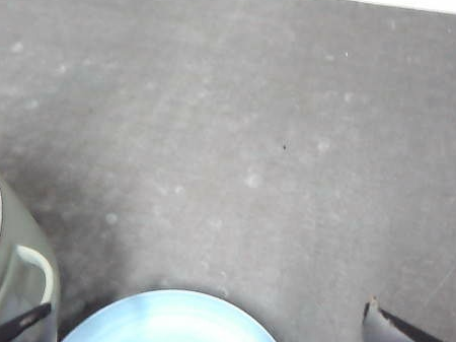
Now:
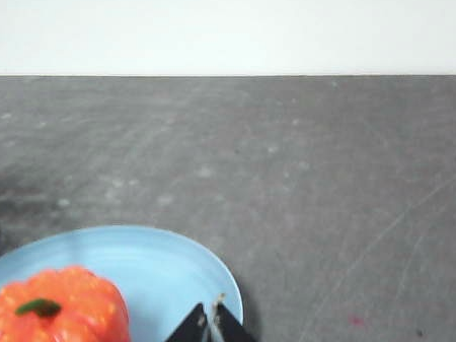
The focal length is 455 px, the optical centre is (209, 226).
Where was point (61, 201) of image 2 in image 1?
[109, 216]
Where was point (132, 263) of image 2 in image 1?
[195, 324]
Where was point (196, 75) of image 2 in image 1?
out of view
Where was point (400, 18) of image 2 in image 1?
out of view
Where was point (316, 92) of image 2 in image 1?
[372, 40]
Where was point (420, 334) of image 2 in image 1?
out of view
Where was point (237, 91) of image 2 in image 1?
[281, 26]
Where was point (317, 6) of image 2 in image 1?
out of view
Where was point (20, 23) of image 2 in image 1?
out of view
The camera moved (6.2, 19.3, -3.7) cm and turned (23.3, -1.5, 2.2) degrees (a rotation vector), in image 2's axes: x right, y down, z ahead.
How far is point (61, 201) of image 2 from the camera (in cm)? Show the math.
Match in image 1: (109, 216)
Lens distortion: small
With the camera's turn undone = (109, 216) rotated by (-23.3, 1.5, -2.2) degrees = (118, 414)
Disparity in y = 414 - 201 = 213 px
Pixels from centre = 414 - 226 = 188 px
Depth = (focal length * move down - pixels from centre * move ahead) / disparity = (455 * 19.3 - 188 * (-3.7)) / 213 = (8781.5 - (-695.6)) / 213 = 9477.1 / 213 = 44.5 cm
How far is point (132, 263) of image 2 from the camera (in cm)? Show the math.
Match in image 1: (195, 324)
Lens distortion: small
With the camera's turn undone = (195, 324) rotated by (-23.3, 1.5, -2.2) degrees = (214, 550)
Disparity in y = 550 - 263 = 287 px
Pixels from centre = 550 - 226 = 324 px
Depth = (focal length * move down - pixels from centre * move ahead) / disparity = (455 * 19.3 - 324 * (-3.7)) / 287 = (8781.5 - (-1198.8)) / 287 = 9980.3 / 287 = 34.8 cm
